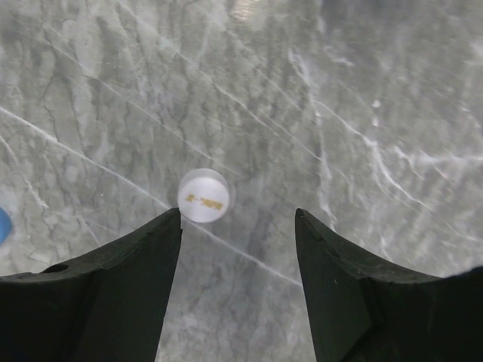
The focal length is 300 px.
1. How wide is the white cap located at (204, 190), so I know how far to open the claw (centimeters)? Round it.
3 centimetres.
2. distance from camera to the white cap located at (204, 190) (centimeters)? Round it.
16 centimetres.
